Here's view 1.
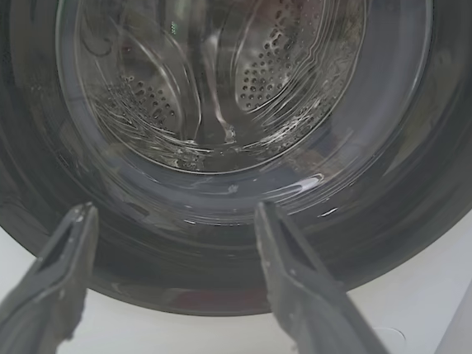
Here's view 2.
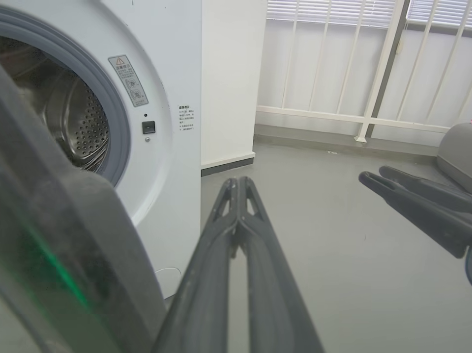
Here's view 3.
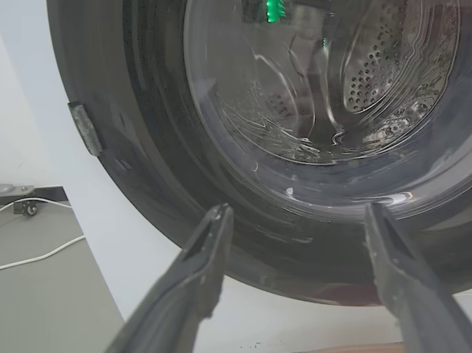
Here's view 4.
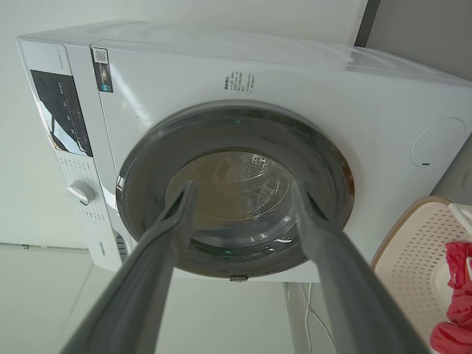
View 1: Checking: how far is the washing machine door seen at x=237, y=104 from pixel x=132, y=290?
~21.7 centimeters
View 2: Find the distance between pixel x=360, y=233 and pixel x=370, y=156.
approx 97.5 centimeters
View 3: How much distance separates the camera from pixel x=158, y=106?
It's roughly 33.4 centimeters from the lens.
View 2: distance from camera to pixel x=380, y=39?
Depth: 156.4 centimeters.
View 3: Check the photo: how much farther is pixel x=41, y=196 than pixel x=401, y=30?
About 81.8 centimeters.
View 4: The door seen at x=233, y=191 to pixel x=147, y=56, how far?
Close to 34.1 centimeters.
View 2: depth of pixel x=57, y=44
Somewhere near 31.6 centimeters.
